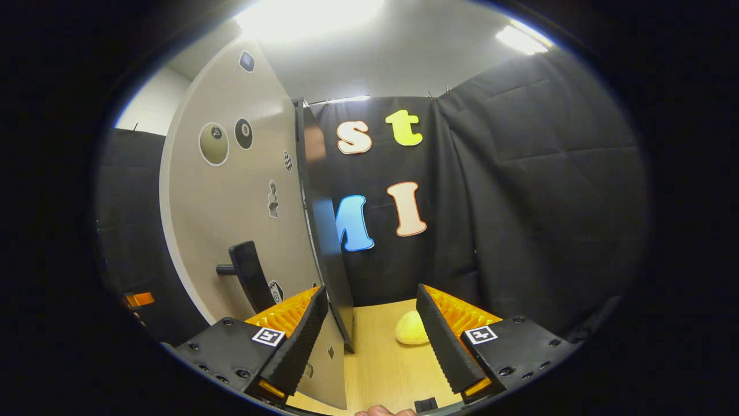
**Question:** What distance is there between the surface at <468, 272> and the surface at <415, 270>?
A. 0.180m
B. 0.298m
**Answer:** B

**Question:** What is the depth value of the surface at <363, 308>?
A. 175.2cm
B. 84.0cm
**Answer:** B

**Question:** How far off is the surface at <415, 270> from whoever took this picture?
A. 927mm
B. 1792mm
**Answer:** A

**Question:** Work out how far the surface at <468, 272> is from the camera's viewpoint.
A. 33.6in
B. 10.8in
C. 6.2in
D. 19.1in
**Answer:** A

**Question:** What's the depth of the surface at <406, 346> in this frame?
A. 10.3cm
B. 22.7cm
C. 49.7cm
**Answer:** C

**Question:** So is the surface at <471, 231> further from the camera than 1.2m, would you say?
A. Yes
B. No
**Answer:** B

